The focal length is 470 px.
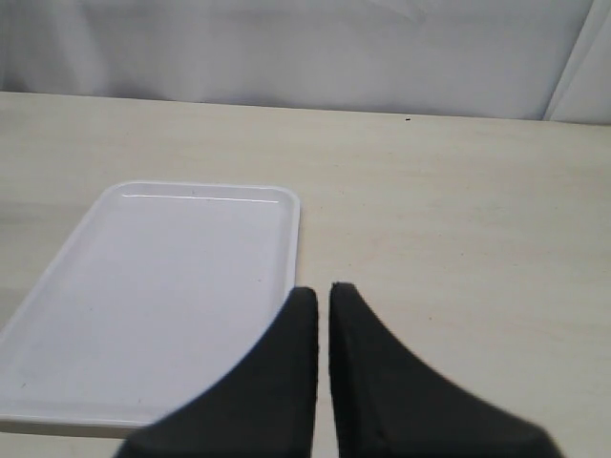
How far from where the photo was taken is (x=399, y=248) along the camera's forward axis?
1.520 ft

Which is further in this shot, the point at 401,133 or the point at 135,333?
the point at 401,133

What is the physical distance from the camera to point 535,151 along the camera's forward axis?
0.648 meters

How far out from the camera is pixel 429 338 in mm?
373

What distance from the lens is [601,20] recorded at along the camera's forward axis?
621 millimetres

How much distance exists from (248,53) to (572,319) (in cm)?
53.9

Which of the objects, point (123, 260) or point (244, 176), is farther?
point (244, 176)

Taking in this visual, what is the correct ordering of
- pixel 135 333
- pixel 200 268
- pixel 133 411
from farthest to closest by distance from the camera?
pixel 200 268, pixel 135 333, pixel 133 411

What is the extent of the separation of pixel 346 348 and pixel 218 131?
60.5 cm

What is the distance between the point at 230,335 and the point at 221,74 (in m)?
0.475

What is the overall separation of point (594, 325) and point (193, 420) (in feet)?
1.390

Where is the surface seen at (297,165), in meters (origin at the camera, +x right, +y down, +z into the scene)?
(-0.008, -0.058, 0.588)

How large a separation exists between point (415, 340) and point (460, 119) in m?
0.456

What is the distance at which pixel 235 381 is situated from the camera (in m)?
0.072

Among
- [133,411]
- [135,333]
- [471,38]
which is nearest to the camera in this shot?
[133,411]

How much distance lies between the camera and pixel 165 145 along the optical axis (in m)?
0.619

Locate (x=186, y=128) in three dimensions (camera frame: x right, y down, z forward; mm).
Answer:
(-166, -118, 665)

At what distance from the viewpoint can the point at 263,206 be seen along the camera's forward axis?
0.508 m

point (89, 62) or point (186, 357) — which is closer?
point (186, 357)

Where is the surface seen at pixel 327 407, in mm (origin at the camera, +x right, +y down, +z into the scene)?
(16, 134, 323)

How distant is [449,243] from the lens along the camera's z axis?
472 mm

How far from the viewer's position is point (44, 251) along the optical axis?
436mm

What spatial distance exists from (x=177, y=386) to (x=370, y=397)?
11.61 inches
